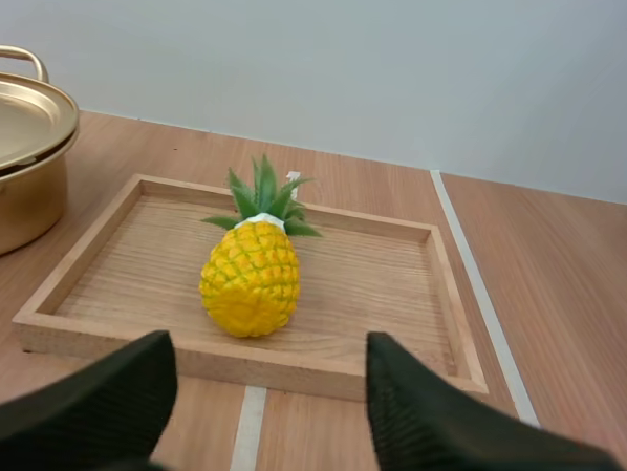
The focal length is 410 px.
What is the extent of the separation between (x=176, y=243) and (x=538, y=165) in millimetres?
416

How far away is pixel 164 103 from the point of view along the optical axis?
0.456m

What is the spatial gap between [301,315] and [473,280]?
15.8cm

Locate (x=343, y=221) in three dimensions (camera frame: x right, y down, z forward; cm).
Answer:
(2.5, -1.1, 34.5)

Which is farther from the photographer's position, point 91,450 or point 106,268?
point 106,268

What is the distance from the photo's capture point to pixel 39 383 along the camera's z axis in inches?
8.45

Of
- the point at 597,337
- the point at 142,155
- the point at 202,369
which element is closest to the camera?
the point at 202,369

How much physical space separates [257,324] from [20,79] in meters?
0.284

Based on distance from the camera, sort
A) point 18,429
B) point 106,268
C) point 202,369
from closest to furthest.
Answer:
point 18,429, point 202,369, point 106,268

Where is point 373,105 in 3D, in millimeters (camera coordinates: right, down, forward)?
(66, -142, 445)

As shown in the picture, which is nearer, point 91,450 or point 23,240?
point 91,450

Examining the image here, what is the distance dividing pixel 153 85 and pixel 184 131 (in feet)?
0.187

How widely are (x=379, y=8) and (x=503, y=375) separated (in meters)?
0.339

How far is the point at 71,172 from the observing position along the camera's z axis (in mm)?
369

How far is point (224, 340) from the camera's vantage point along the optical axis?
0.795 ft

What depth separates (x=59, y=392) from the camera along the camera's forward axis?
0.262 ft

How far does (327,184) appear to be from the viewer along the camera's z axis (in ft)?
1.392

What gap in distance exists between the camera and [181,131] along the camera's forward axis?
0.463 m

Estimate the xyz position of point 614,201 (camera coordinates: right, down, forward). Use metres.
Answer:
(0.376, -0.042, 0.500)

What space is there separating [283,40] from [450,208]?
242mm

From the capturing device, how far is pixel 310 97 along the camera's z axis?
443mm

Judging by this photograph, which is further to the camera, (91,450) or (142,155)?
(142,155)

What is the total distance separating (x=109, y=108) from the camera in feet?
1.520
